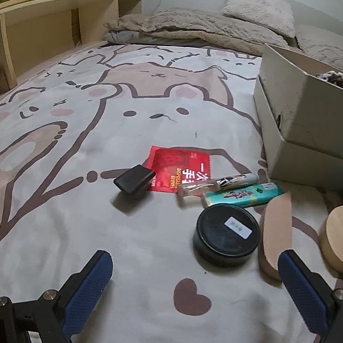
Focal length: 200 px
Q: Check if the spot at pixel (x=198, y=97) is closer to camera than the red packet at (x=181, y=170).
A: no
Q: Of the bed at (x=33, y=200) and the pink oval block at (x=277, y=232), which sits deeper in the scene?
A: the bed
Q: Which lies at a shorter distance from the camera: the spot at pixel (x=113, y=151) or the cardboard box at (x=342, y=144)?
A: the cardboard box at (x=342, y=144)
